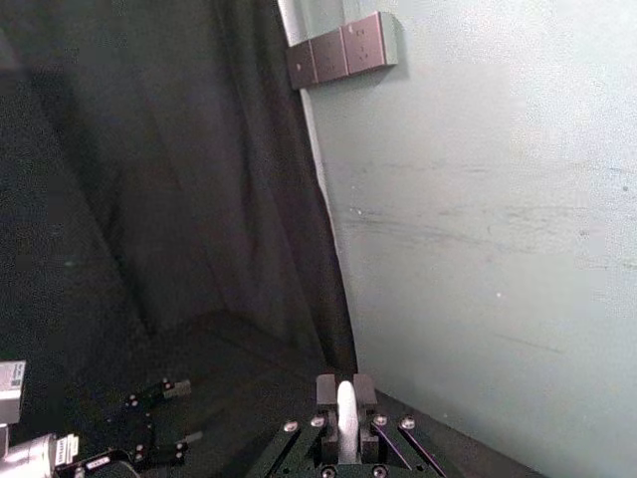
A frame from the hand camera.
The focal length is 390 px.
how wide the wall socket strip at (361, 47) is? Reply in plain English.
Width-wise, the wall socket strip at (361, 47) comes in at 8.6 cm.
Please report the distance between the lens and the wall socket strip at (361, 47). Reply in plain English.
The distance from the camera to the wall socket strip at (361, 47) is 71.8 cm.
